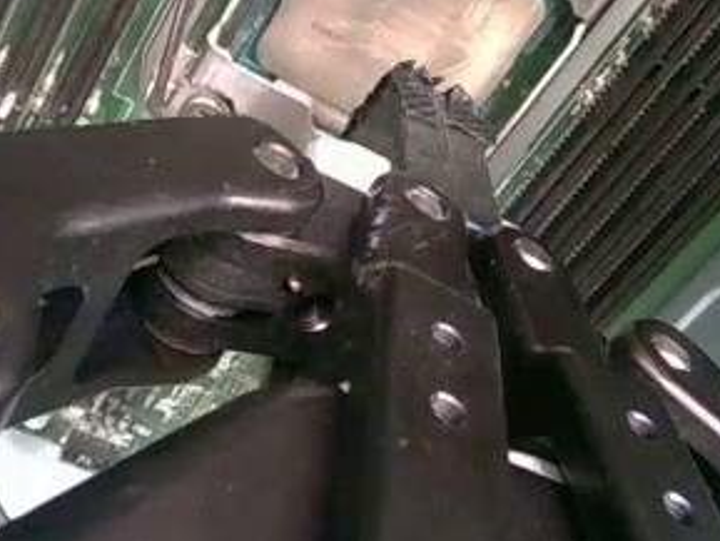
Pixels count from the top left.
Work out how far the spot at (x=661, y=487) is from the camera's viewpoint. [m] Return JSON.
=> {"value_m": 0.089}
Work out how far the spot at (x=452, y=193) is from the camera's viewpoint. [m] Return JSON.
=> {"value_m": 0.135}
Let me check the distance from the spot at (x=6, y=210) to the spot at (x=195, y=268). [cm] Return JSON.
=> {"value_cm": 2.7}
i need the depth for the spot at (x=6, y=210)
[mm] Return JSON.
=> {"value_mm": 82}
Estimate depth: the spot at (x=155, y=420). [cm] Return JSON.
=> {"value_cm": 25.0}
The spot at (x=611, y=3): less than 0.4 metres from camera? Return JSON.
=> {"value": true}
